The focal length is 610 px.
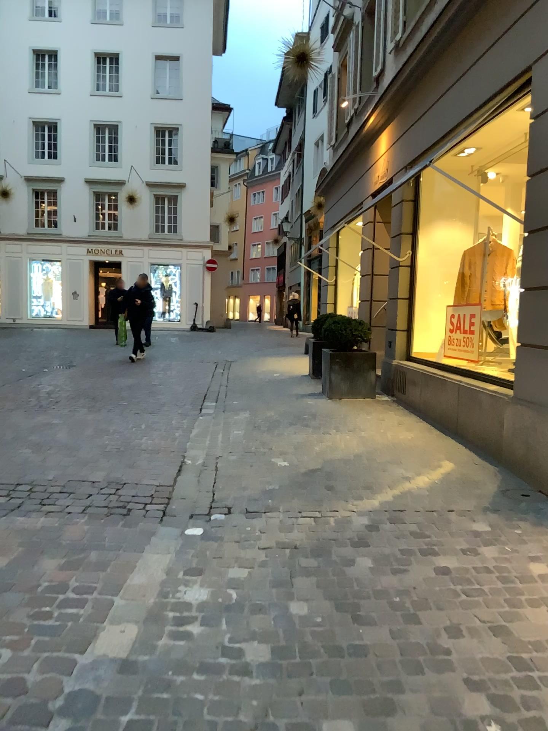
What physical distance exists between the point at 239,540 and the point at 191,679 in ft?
3.85

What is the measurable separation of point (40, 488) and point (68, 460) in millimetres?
633

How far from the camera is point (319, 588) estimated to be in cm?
263

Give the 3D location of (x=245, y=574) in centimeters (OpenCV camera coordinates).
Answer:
(-12, 98, 276)

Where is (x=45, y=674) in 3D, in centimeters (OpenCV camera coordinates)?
(-74, 103, 197)

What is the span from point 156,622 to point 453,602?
1197 mm

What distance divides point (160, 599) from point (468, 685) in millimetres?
1214

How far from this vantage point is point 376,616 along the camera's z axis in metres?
2.39

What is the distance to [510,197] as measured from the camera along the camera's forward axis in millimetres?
4414

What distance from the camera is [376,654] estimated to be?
2143 millimetres

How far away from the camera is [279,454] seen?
15.7 ft

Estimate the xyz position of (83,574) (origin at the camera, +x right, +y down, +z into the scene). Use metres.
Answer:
(-0.83, 0.95, 2.66)

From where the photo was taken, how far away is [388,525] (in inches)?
132

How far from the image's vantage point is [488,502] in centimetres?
373

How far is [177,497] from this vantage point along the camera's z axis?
3.75 metres

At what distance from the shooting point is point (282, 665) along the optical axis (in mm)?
2072
